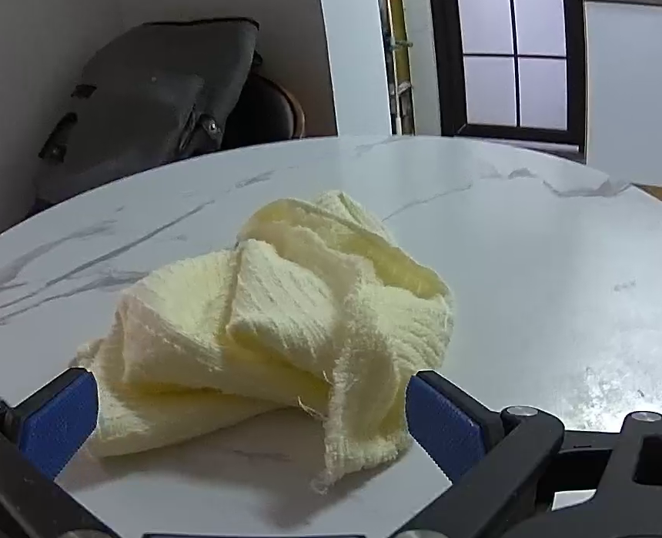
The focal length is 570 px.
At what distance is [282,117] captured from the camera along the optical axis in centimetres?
89.0

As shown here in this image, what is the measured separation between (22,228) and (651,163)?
6.683 ft

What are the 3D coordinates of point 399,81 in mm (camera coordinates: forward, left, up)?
(2600, -340, 878)

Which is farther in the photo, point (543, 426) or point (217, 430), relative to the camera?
point (217, 430)

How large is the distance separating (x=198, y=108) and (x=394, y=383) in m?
0.74

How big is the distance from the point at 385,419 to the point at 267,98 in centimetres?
78.5

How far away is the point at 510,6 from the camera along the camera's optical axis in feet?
7.51

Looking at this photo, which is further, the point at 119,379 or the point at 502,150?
the point at 502,150

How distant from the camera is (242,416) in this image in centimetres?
23.2

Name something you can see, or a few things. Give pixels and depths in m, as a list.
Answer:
- towel (286, 330): 0.219 m

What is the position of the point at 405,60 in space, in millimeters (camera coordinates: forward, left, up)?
(2571, -369, 978)

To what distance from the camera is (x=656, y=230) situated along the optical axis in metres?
0.35

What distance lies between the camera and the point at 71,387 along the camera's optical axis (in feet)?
0.36

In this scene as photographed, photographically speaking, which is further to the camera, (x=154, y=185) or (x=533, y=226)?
(x=154, y=185)

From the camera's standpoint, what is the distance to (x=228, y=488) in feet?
0.67

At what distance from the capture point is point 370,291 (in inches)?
9.17

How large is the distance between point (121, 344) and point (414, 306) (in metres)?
0.14

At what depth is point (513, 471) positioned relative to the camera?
0.248 feet
